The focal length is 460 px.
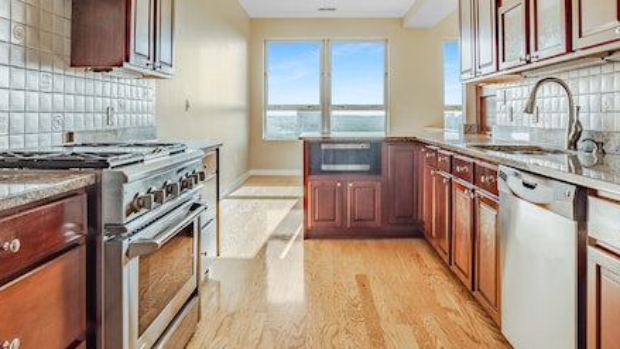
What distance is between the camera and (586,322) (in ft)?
4.70

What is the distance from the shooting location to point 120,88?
2921 millimetres

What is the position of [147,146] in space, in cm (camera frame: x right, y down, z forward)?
(-78, -14, 223)

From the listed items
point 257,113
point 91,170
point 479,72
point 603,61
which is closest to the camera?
point 91,170

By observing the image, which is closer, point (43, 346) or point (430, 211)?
point (43, 346)

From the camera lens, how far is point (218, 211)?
3252 millimetres

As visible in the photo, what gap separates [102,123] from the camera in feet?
8.82

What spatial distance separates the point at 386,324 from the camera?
2.36m

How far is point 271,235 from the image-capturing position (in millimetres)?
4170

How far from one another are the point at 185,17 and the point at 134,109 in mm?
1571

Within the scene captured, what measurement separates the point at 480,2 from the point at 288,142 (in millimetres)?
5595

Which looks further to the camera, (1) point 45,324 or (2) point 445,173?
(2) point 445,173

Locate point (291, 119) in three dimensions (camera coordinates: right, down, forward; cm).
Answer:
(-34, -104, 857)

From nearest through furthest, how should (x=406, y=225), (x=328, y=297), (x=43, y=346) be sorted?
(x=43, y=346)
(x=328, y=297)
(x=406, y=225)

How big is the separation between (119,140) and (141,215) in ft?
4.90

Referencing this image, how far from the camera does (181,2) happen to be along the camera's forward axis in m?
4.14

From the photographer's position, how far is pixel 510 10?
2699 millimetres

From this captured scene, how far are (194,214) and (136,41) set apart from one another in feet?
3.21

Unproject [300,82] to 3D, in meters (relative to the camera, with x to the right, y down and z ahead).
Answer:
(-0.18, -1.71, 8.48)

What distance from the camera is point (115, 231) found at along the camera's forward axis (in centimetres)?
145

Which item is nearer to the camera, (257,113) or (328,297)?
(328,297)

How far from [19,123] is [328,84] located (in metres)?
6.82

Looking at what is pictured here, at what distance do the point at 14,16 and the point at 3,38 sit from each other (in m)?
0.13
